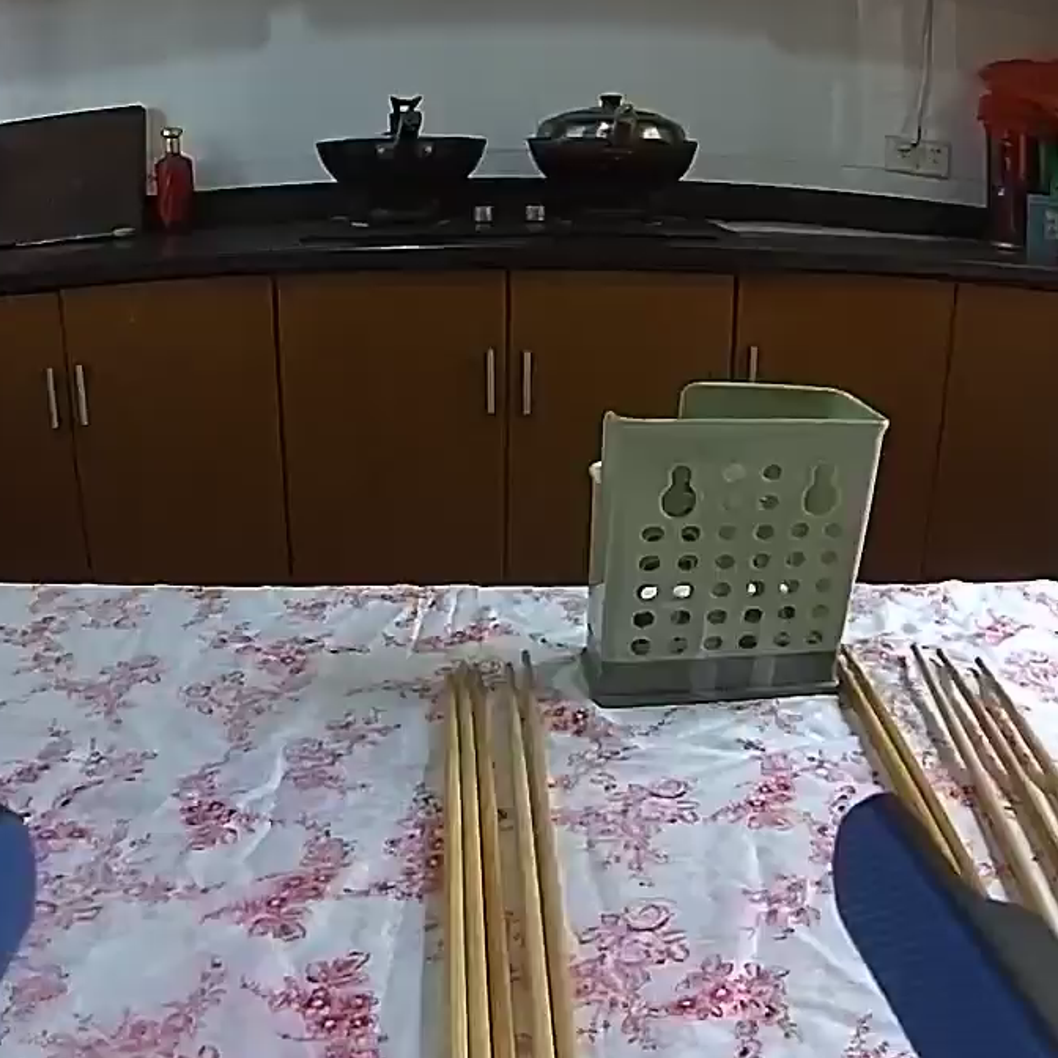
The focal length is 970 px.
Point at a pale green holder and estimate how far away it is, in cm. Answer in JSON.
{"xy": [734, 539], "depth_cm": 43.2}
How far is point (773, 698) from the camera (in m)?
0.466
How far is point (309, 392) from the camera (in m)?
1.609
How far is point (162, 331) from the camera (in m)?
1.575
